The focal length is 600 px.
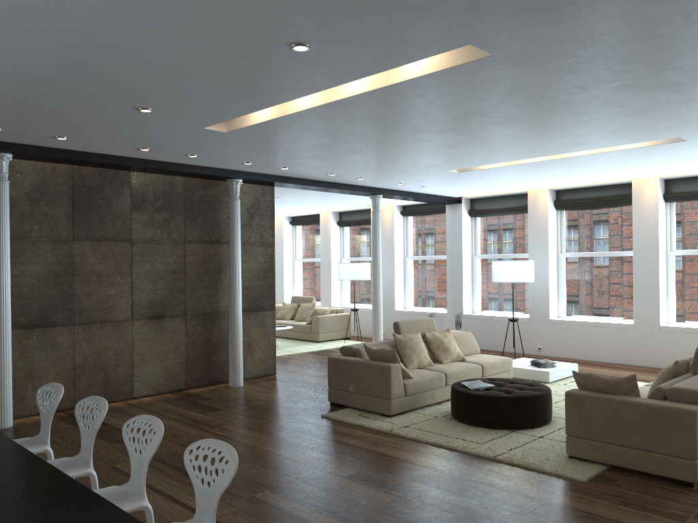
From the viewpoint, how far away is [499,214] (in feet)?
38.6

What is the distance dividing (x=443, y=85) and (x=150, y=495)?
3709 mm

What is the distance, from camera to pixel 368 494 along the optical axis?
4416mm

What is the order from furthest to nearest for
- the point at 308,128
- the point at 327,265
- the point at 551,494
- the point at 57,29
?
the point at 327,265 → the point at 308,128 → the point at 551,494 → the point at 57,29

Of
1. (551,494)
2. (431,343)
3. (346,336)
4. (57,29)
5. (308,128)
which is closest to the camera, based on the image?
(57,29)

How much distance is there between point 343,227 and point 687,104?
34.0 feet

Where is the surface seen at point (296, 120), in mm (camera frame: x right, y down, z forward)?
(-473, -1282, 5480)

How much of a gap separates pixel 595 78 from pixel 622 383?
7.89 feet

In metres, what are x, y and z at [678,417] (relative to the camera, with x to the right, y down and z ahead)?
(2.45, 1.16, 4.50)

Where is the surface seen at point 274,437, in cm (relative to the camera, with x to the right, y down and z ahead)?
(-73, 172, 590)

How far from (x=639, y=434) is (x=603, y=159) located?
4172 mm

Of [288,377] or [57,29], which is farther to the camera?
[288,377]

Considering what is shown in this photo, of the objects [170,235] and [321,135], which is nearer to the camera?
[321,135]

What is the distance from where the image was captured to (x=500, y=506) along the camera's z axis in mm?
4168

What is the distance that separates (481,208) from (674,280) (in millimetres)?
3779

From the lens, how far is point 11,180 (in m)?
6.70

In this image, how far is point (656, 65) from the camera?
405cm

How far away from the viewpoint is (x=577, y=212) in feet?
35.4

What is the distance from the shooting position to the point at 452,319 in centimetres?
1225

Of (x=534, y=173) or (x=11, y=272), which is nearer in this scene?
(x=11, y=272)

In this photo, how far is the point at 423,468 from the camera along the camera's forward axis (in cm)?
496

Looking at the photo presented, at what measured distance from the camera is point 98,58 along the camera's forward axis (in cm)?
381

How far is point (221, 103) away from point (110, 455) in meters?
3.24
